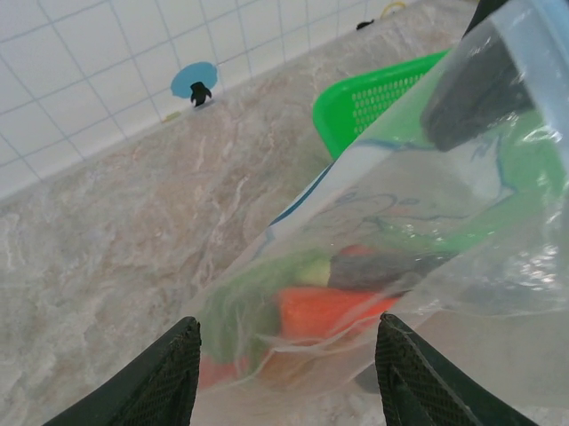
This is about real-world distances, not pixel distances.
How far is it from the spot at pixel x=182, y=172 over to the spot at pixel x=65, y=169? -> 22 centimeters
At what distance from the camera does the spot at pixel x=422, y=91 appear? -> 12 centimeters
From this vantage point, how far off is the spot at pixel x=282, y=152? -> 52 centimeters
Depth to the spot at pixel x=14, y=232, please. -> 50 centimeters
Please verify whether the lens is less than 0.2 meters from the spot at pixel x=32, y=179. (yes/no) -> no
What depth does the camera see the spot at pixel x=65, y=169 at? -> 58 centimeters
